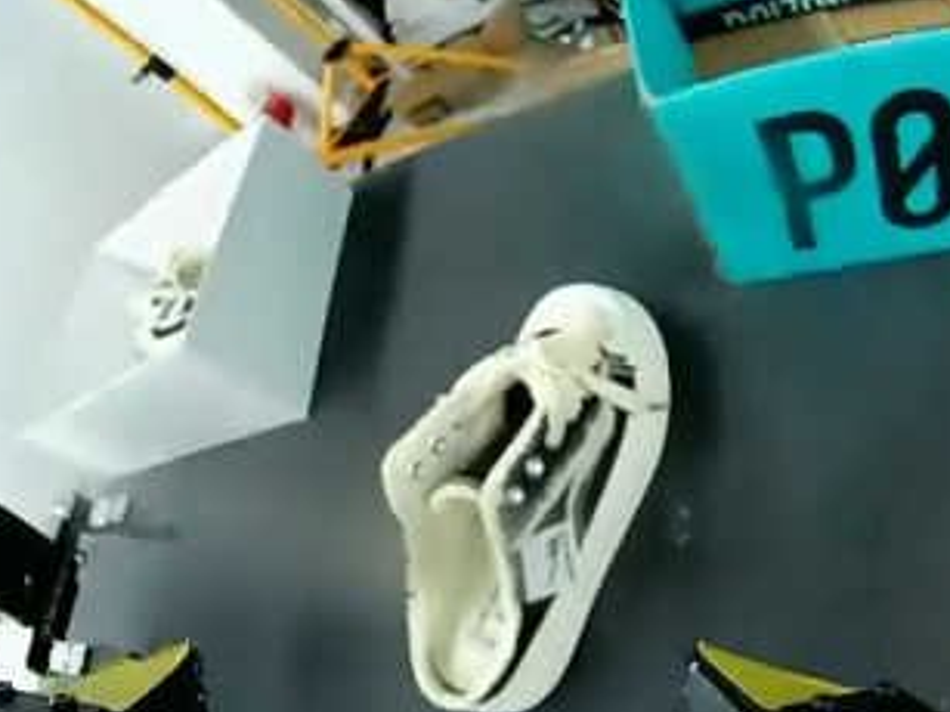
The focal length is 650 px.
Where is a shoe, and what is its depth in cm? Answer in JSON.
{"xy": [518, 484], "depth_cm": 31.2}
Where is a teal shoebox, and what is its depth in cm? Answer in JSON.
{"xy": [923, 38], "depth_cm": 18.4}
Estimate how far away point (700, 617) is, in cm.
31.4
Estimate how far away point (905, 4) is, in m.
0.348
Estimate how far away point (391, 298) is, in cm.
57.4
